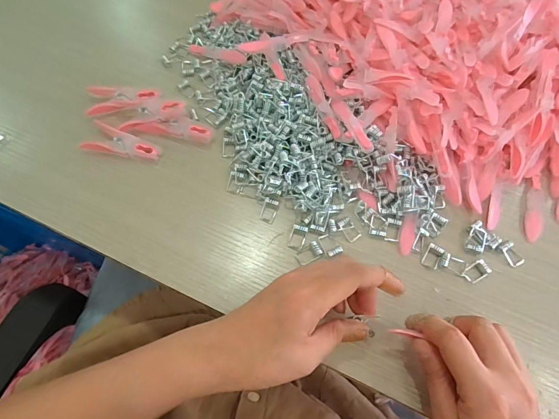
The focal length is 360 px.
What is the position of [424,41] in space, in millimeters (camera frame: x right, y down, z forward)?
(152, -177, 381)

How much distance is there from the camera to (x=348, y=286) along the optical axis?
0.773 feet

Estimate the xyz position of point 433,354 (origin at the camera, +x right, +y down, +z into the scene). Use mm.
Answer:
(107, 100, 252)

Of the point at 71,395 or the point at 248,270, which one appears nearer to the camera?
the point at 71,395

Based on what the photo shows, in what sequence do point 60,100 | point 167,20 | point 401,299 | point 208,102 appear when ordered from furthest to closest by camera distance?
1. point 167,20
2. point 60,100
3. point 208,102
4. point 401,299

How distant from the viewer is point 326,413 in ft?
1.106

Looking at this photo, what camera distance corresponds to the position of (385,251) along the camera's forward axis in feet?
1.077

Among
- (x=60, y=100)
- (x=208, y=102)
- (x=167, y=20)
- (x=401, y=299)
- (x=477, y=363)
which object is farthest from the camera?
(x=167, y=20)

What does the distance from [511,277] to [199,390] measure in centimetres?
27.3

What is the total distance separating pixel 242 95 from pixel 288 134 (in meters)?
0.080

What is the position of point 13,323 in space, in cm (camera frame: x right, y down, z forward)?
(-29.3, 12.6, 39.8)

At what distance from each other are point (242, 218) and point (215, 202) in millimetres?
33

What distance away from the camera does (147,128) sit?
38.2 centimetres

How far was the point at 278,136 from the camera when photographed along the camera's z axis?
36.4cm

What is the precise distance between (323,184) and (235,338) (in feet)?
0.560

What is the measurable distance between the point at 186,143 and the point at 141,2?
1.349 ft

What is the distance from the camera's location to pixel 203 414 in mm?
320

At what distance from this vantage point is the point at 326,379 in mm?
385

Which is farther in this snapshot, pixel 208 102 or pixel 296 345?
pixel 208 102

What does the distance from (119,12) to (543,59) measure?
2.051 ft

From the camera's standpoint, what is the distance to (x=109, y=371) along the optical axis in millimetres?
254

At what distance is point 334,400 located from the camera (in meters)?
0.383

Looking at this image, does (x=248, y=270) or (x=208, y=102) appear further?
(x=208, y=102)
